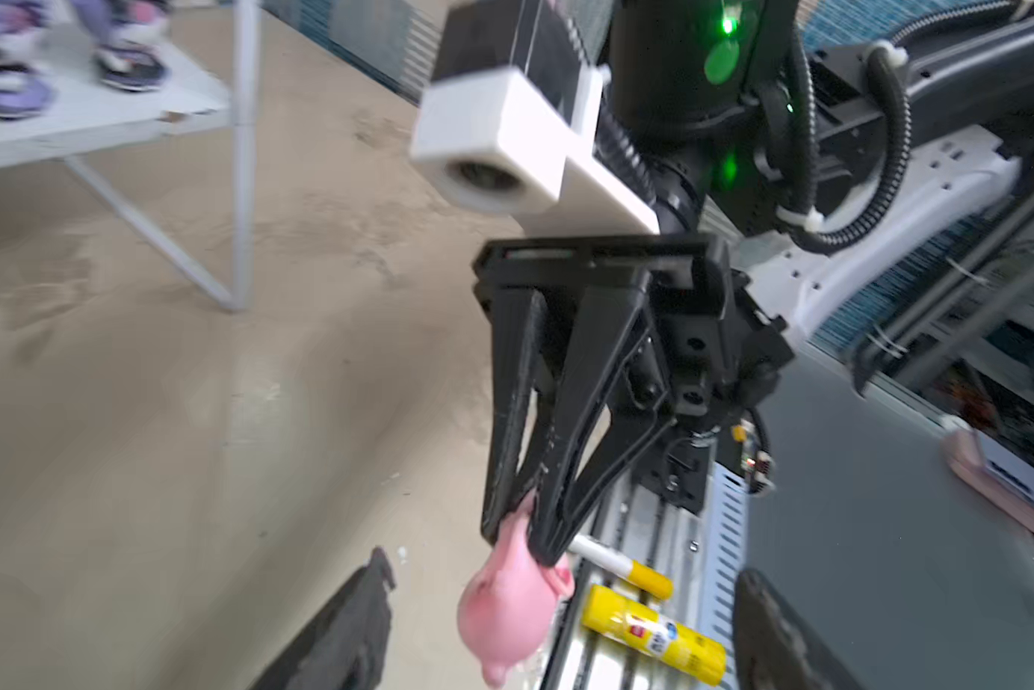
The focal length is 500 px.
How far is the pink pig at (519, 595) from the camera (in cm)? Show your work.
Actual size ≈ 2.7 cm
Edges: (477, 571), (554, 615)
Apparent size = √((554 - 477)² + (615 - 571)²) = 89 px
Depth = focal length · actual size / apparent size = 500 · 2.7 / 89 = 15.2 cm
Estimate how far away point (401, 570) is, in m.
0.319
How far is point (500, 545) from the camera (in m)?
0.148
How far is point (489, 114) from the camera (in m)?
0.116
